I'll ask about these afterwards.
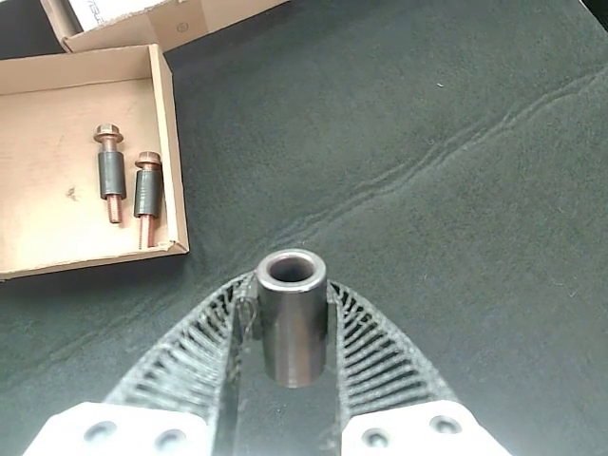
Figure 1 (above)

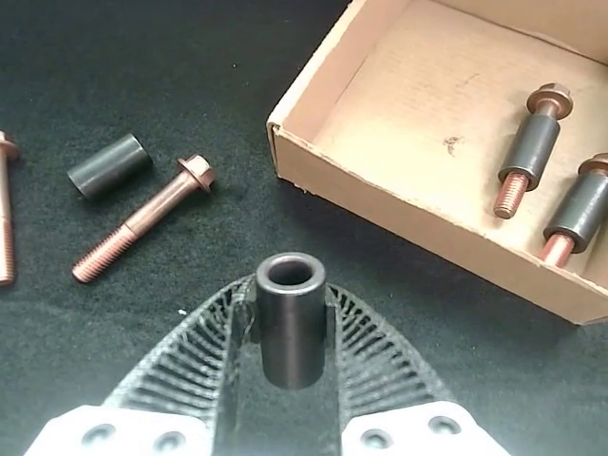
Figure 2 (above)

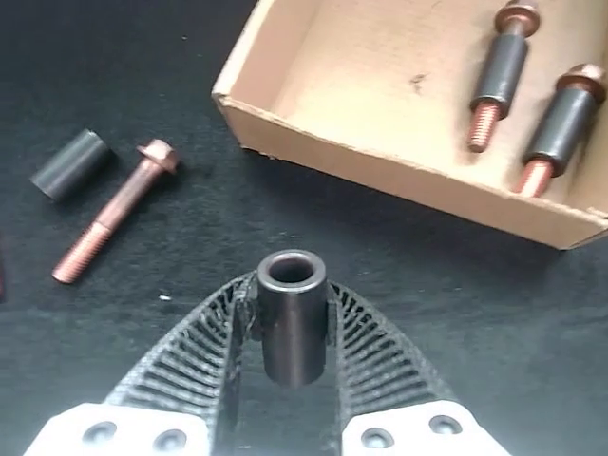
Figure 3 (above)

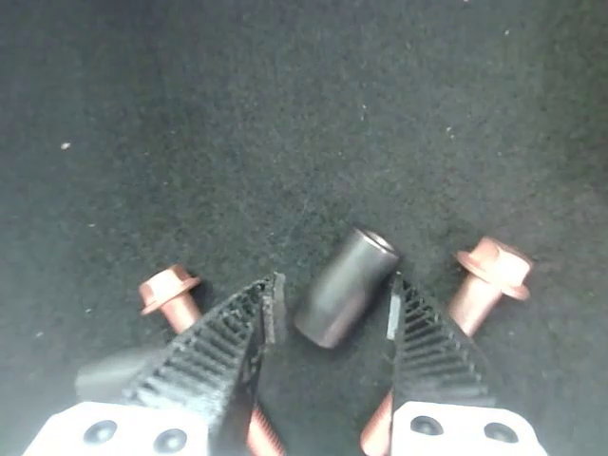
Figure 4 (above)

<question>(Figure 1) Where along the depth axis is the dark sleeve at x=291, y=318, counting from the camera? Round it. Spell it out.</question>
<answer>twelve centimetres</answer>
